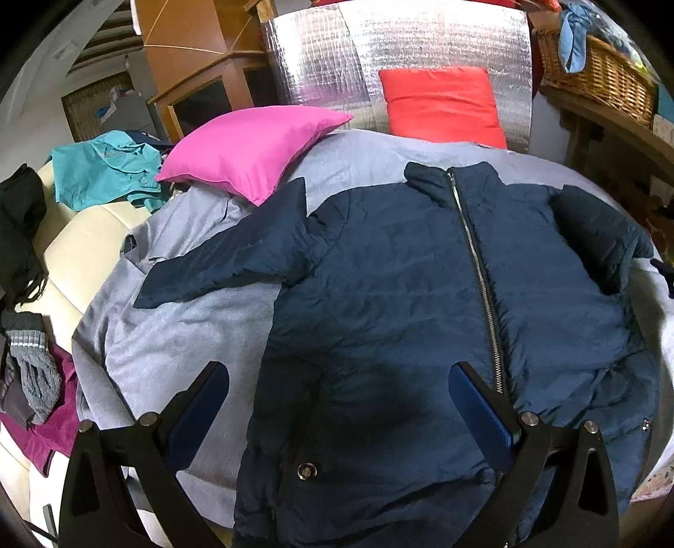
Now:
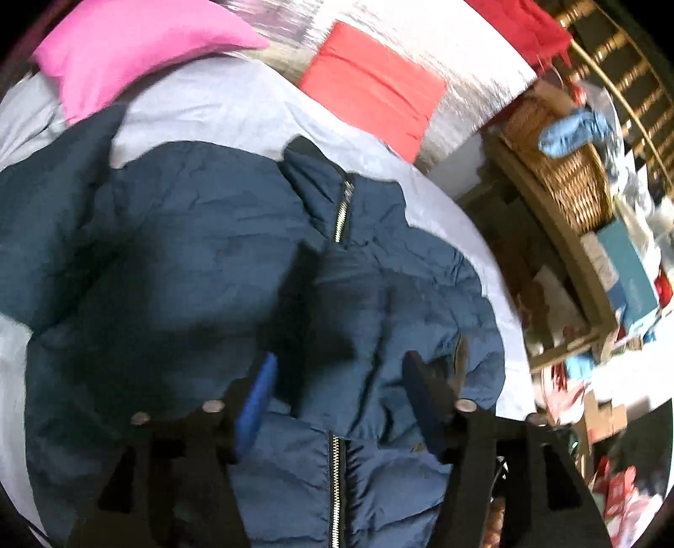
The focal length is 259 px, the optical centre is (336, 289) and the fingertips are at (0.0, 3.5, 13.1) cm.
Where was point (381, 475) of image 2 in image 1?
[524, 331]
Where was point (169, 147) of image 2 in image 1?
[334, 197]
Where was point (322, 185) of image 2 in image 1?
[434, 181]
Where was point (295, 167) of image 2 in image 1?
[414, 178]
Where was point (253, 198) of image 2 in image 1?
[400, 204]
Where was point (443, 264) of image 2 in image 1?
[540, 199]
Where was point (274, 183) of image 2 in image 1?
[408, 192]
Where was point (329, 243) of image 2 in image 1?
[455, 212]
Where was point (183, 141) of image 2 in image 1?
[341, 192]
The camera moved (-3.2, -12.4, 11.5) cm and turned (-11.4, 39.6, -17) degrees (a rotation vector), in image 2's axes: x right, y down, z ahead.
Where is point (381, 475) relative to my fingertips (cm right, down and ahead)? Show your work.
Same point in image 1: (524, 331)
Lens distortion: too large to triangulate
Depth ≈ 16.1 cm
Right of the camera ≈ 3.5 cm
Down from the camera ≈ 14.4 cm
From the fingertips = (right, down, depth) - fingertips = (3.5, 14.4, 16.1) - (0.0, 3.5, 13.1) = (3.5, 10.9, 3.0) cm
If I closed now, would that point be between the fingertips? no
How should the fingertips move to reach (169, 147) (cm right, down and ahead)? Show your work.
Same point in image 1: (334, 197)
Lens distortion: too large to triangulate
Depth ≈ 19.3 cm
Right of the camera ≈ -17.0 cm
Down from the camera ≈ -14.4 cm
From the fingertips = (right, down, depth) - fingertips = (-17.0, -14.4, 19.3) - (0.0, 3.5, 13.1) = (-17.0, -17.9, 6.2) cm
If I closed now, would that point be between the fingertips? no
